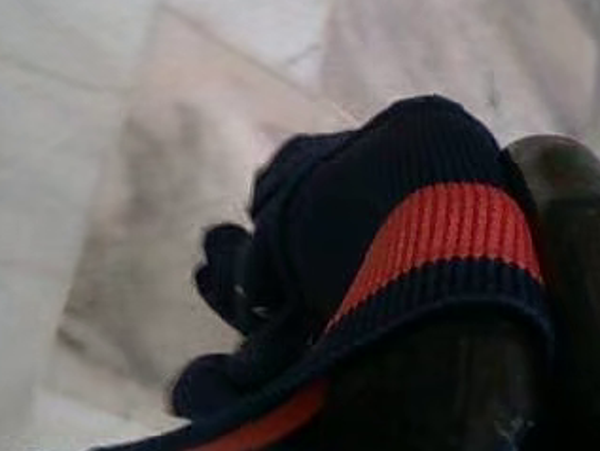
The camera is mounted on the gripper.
**50 cm: is the point at (61, 353) farther than that from the camera?**
Yes.

**From this vantage point, how far off is the point at (33, 398)?**
~66.7 cm.

**The point at (305, 31) — depth?**
~76.2 cm.

